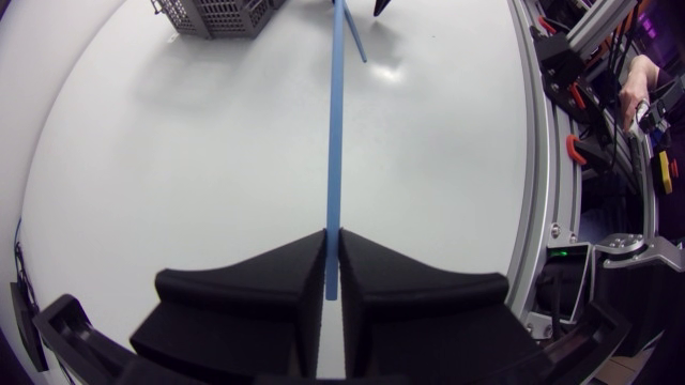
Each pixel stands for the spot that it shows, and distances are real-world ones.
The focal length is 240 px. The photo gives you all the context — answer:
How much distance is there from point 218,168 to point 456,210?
0.23 metres

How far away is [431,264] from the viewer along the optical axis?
19.2 centimetres

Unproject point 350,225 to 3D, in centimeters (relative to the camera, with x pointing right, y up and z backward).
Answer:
(1.5, -4.3, -20.1)

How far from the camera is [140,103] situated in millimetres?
233

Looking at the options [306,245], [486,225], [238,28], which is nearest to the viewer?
[306,245]

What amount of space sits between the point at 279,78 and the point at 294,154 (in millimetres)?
88

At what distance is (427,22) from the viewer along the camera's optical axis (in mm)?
267

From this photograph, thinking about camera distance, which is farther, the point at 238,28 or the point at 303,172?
the point at 238,28

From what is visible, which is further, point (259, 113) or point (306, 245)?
point (259, 113)

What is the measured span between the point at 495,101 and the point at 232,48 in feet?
1.07

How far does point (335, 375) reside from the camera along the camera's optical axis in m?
0.16

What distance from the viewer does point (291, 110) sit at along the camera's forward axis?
0.746 ft

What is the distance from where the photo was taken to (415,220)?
202 millimetres

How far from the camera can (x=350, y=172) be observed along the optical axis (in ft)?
0.70

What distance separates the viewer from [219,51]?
0.819 ft

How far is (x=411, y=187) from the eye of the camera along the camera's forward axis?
209 mm

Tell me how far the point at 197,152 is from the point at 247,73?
0.10 metres

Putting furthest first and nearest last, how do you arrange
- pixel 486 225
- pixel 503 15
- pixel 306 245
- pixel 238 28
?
pixel 503 15
pixel 238 28
pixel 486 225
pixel 306 245

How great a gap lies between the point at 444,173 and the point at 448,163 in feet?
0.04

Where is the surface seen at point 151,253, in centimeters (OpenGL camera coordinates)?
(-18.6, -8.2, -18.9)

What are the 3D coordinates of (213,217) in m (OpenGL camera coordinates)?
(-0.108, -0.039, -0.200)

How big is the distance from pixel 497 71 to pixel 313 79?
24.6 centimetres

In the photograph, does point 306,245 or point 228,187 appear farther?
point 228,187
